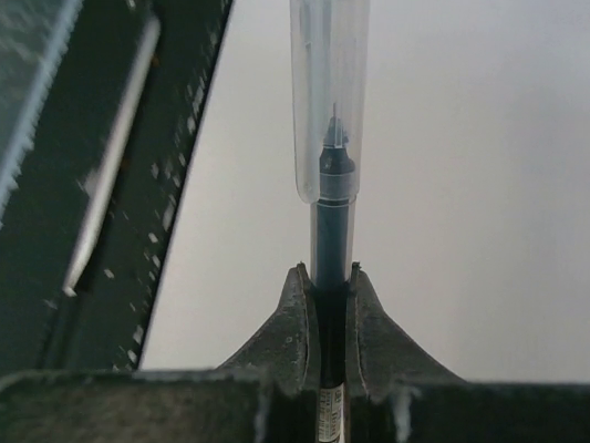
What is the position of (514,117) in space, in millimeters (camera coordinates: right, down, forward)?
(186, -88, 388)

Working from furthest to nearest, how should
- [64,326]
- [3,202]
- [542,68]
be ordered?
[542,68], [3,202], [64,326]

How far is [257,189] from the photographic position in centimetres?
37.3

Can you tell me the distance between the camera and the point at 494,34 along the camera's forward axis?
16.32 inches

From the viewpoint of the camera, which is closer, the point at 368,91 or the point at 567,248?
the point at 567,248

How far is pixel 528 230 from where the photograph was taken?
35.8 cm

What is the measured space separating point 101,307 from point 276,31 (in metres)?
0.264

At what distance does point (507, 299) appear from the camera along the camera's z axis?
1.123ft

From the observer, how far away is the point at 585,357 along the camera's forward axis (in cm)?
32.8

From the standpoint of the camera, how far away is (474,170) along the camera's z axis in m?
0.375

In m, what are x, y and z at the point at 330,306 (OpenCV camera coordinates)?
(0.009, 0.020, 0.113)

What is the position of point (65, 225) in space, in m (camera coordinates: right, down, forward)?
(-0.165, 0.003, 0.362)

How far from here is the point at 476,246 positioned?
13.98 inches

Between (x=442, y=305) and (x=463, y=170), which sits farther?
(x=463, y=170)

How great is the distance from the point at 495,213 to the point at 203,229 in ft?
0.741

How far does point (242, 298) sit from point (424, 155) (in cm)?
18.1

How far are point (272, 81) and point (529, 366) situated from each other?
0.980 ft

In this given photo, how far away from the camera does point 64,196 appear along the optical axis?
36.9 centimetres

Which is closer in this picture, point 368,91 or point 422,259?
point 422,259

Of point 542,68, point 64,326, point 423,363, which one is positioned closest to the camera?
point 423,363

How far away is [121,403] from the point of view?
34 millimetres

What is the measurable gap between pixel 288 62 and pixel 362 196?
134 millimetres

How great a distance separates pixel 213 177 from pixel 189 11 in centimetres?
15.7
